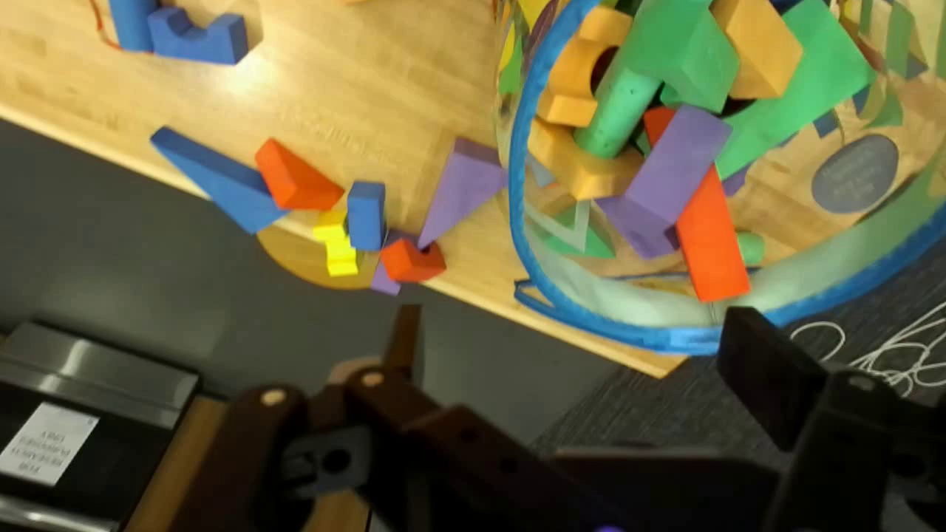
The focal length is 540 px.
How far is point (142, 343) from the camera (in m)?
2.292
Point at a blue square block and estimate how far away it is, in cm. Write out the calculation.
Position in the image: (366, 194)
Edge pixels: (366, 182), (366, 250)
Size in pixels = 250 - 182 = 68 px
Real size ~ 7.8 cm
Depth = focal length * real size / size in pixels = 540 * 7.8 / 68 = 61.9 cm
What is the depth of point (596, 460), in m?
0.092
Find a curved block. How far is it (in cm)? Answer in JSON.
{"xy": [215, 45], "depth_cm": 49.4}
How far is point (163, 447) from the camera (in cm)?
220.9
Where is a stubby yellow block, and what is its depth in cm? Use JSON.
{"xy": [766, 46], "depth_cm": 34.4}
